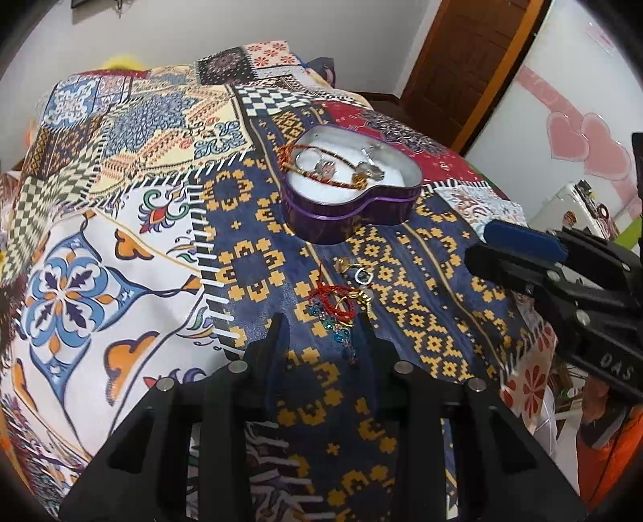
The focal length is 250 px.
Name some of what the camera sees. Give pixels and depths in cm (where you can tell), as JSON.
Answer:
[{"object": "purple heart-shaped tin", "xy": [350, 209], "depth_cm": 13.9}, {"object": "silver ring", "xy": [364, 275]}, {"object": "red cord bracelet", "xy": [328, 299]}, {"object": "wooden door", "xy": [470, 64]}, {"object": "patchwork bedspread", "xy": [121, 241], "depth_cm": 13.0}, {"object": "gold ring", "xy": [358, 298]}]

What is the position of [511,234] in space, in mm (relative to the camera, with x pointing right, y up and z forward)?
(111, 14, 114)

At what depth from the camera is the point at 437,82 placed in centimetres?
138.5

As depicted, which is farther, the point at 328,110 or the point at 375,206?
the point at 328,110

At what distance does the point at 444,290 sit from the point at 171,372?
6.38 inches

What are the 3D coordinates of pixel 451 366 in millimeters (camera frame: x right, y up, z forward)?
(74, -62, 119)

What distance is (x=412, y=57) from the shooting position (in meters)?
1.423

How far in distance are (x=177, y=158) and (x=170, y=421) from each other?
0.213 m

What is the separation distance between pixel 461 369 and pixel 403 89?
7.478 ft

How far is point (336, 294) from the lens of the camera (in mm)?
141

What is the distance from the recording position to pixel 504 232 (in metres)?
0.117

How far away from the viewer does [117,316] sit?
0.307 feet

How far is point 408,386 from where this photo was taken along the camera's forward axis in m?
0.069

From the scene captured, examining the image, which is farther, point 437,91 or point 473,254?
point 437,91

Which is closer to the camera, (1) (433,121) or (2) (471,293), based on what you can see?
(2) (471,293)

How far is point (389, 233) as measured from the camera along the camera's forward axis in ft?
0.552

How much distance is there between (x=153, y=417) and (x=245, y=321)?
0.077 meters

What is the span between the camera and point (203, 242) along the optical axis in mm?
147
